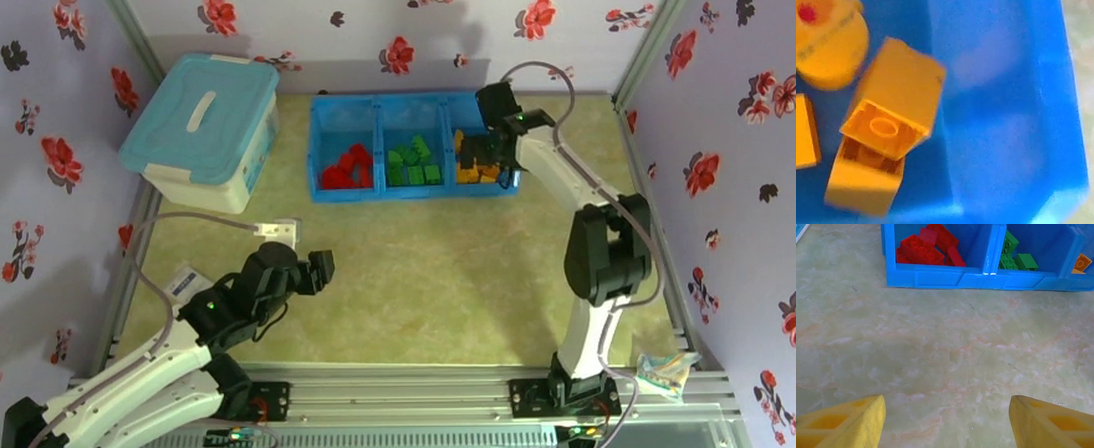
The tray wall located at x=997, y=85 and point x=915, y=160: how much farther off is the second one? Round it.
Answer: approximately 0.07 m
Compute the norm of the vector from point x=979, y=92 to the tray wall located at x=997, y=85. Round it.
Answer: approximately 0.02 m
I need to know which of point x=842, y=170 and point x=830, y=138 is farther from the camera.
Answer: point x=830, y=138
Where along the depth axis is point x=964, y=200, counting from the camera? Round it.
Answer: approximately 0.20 m
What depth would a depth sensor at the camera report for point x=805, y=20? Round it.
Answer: approximately 0.18 m
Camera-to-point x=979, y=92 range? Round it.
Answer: approximately 0.17 m
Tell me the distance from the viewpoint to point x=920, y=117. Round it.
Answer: approximately 0.18 m
